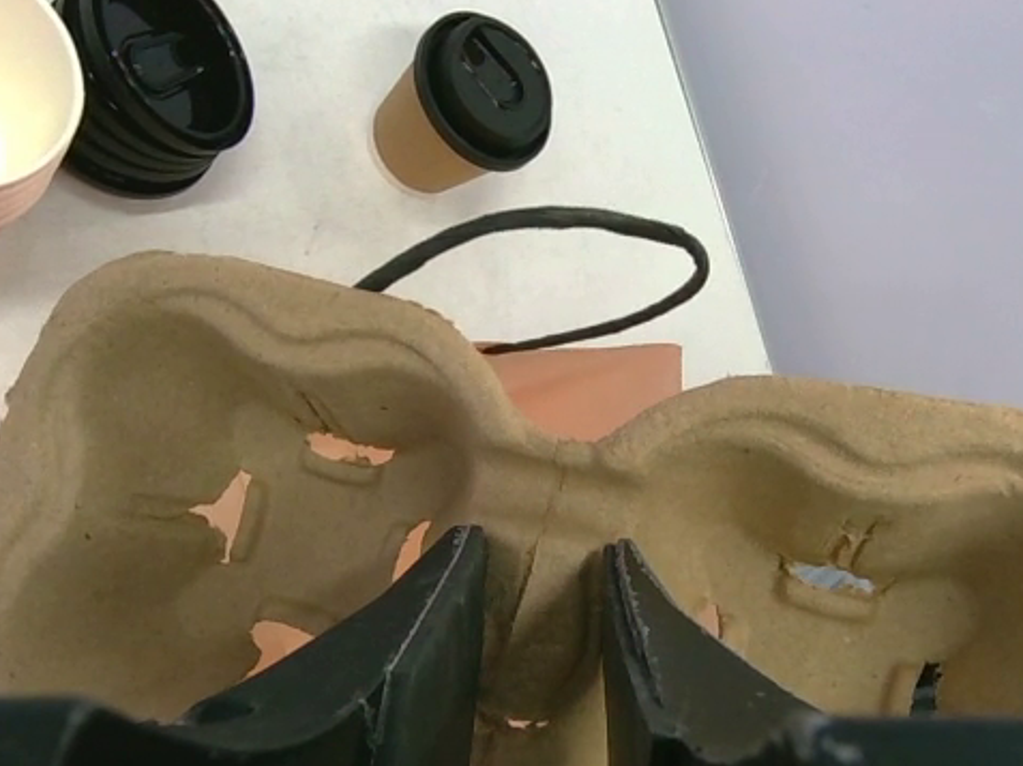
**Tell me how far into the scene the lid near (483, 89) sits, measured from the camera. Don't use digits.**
Forty-six centimetres

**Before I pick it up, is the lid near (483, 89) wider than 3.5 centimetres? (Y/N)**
Y

